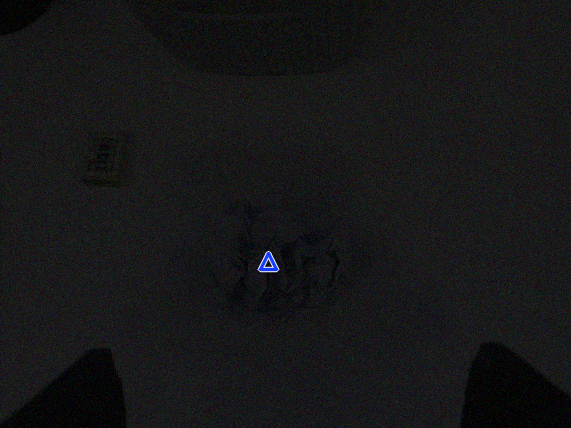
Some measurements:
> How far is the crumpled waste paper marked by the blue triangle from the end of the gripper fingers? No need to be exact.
0.21 meters
